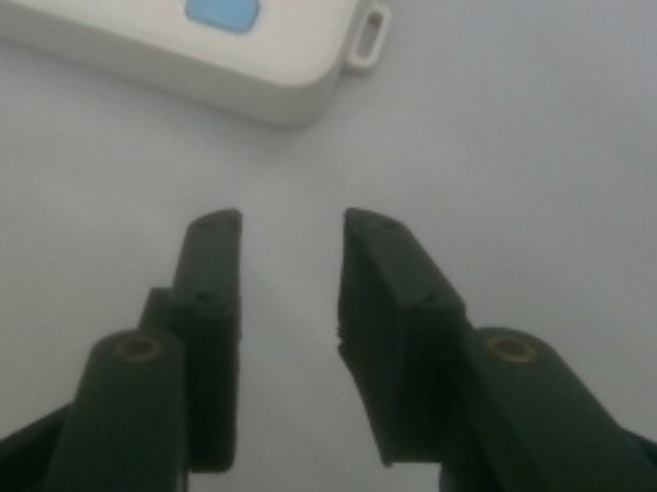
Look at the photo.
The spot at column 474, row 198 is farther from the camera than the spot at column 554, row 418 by 10.9 cm.
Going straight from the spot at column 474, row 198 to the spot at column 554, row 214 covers 2.2 cm.
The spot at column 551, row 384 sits 6.9 cm from the camera.
